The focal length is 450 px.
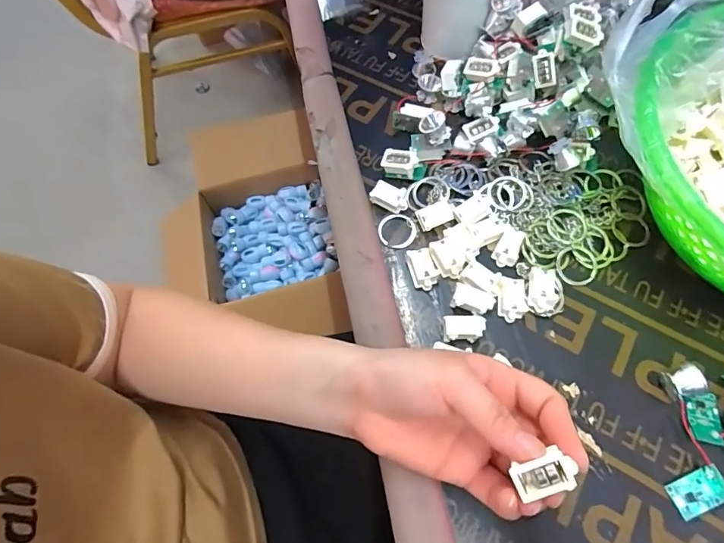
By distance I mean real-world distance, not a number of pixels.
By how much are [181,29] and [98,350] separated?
0.859 m

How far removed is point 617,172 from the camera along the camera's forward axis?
0.351 metres

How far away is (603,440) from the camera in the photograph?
0.284 m

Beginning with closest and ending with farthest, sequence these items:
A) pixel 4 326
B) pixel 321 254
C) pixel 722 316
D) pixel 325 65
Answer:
pixel 4 326, pixel 722 316, pixel 325 65, pixel 321 254

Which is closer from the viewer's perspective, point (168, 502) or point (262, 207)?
point (168, 502)

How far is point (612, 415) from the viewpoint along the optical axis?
28.8cm

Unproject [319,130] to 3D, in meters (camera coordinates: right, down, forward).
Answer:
(-0.036, -0.124, 0.385)

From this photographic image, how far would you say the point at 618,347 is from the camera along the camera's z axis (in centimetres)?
30.3

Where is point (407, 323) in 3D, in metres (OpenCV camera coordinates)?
(0.034, 0.036, 0.325)

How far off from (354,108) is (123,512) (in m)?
0.346

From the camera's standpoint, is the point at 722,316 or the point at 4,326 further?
the point at 722,316

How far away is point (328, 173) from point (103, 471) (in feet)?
0.827

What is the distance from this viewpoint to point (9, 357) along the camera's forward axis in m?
0.262

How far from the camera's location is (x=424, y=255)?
0.331 metres

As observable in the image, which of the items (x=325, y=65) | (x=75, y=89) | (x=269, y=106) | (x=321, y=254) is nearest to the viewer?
(x=325, y=65)

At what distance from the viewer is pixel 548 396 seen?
9.63 inches

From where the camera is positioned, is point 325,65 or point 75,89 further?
point 75,89

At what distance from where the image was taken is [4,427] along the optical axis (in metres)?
0.258

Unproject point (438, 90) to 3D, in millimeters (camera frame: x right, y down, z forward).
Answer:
(69, -163, 386)

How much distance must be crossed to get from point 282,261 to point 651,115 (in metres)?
0.840

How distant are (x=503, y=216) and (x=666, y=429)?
0.176 m

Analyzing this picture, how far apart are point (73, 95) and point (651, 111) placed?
1.804 m

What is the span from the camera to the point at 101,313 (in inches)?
13.06
